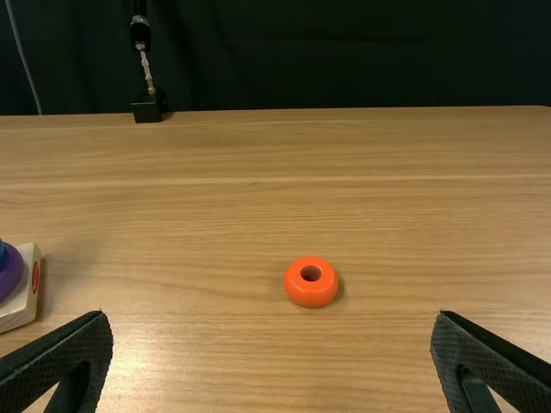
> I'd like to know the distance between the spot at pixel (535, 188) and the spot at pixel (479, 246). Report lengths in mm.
144 mm.
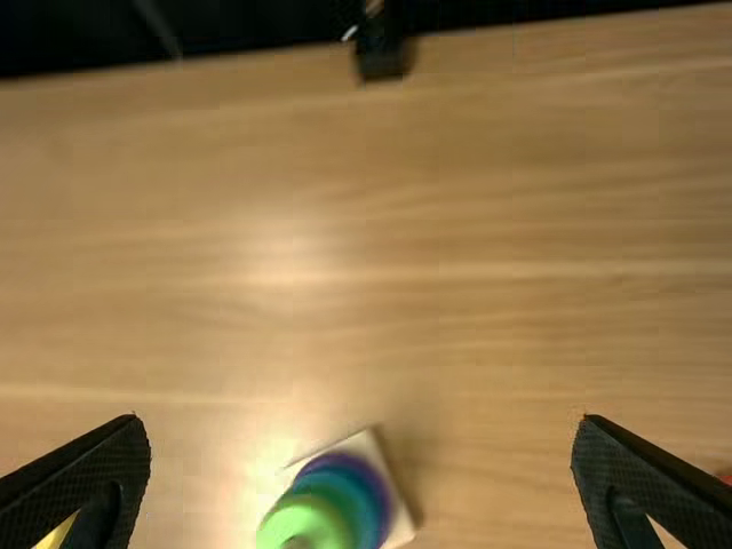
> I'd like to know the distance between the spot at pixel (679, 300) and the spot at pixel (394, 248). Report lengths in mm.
225 mm.
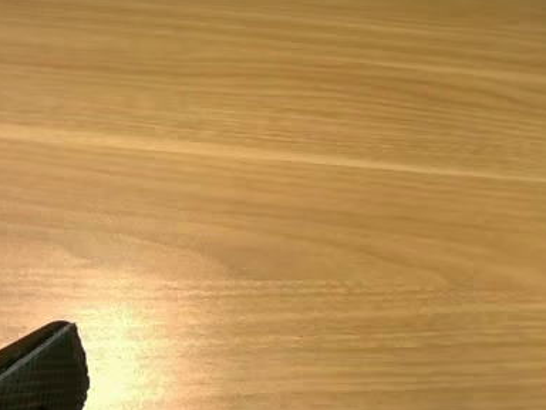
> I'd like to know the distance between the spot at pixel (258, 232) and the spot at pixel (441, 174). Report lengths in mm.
114 mm.
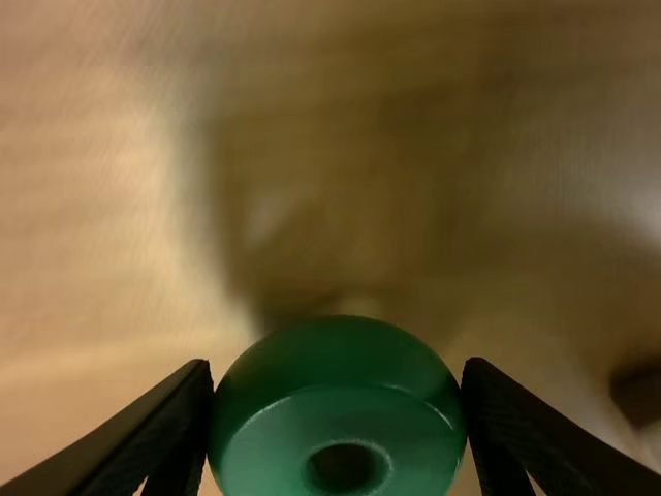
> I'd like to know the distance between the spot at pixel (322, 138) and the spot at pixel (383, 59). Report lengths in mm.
21 mm.
